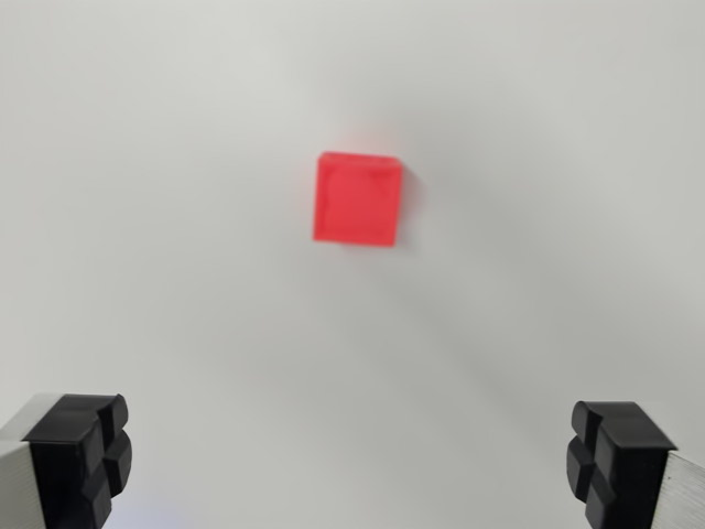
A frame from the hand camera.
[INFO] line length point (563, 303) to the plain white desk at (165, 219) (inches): 12.1
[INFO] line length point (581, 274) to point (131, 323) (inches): 13.7
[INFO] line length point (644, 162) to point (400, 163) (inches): 7.1
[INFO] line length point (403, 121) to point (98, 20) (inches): 8.5
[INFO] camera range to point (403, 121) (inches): 15.5
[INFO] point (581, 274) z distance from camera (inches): 16.7
